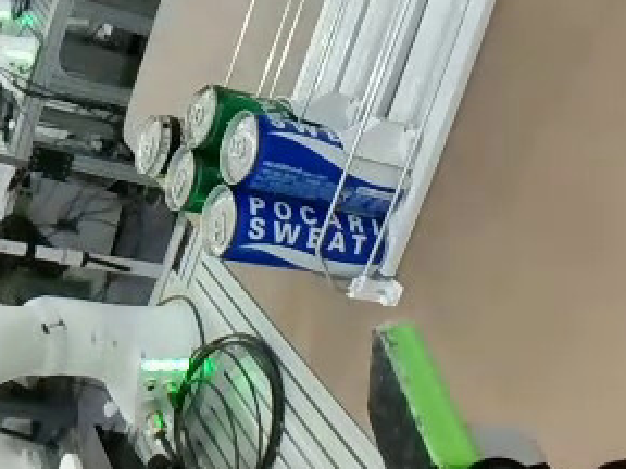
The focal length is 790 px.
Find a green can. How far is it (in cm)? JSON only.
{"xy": [194, 174], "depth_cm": 59.7}
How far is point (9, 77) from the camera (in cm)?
282.8
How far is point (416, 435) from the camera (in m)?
0.110
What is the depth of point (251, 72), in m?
0.857
